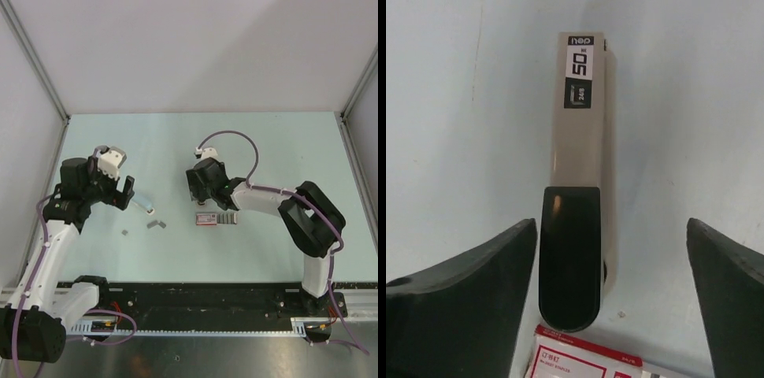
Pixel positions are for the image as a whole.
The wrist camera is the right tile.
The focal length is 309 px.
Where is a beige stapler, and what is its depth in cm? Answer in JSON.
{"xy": [580, 134], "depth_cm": 14.1}
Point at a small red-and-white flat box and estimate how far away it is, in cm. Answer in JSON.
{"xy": [587, 358], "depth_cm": 17.6}
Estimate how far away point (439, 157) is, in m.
0.19
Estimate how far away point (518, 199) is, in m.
0.19
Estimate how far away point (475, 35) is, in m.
0.19
